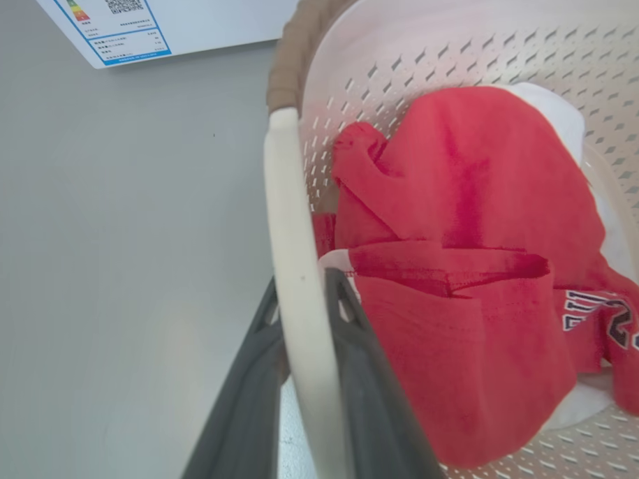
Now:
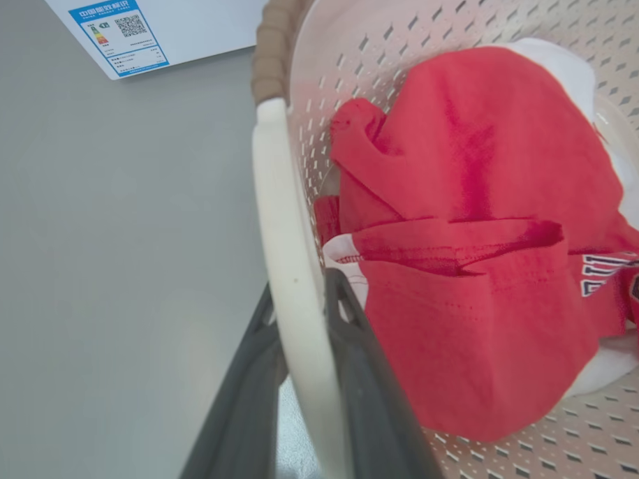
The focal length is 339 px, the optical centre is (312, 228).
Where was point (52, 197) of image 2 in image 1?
[7, 221]
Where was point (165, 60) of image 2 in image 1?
[166, 48]
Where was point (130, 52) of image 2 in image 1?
[119, 35]
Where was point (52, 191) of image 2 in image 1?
[8, 212]
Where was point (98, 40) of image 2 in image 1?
[75, 16]
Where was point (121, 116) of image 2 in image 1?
[106, 118]
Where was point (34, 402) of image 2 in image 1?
out of view
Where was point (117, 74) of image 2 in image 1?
[102, 62]
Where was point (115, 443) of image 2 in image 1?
out of view
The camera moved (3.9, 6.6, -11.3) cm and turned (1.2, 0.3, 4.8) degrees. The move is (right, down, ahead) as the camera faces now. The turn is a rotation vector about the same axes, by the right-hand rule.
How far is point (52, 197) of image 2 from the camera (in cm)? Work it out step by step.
Same point in image 1: (7, 221)
Lens distortion: too large to triangulate
Estimated depth ≈ 44.2 cm
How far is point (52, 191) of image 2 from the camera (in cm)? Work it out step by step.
Same point in image 1: (8, 212)
Lens distortion: too large to triangulate
Estimated depth ≈ 44.4 cm
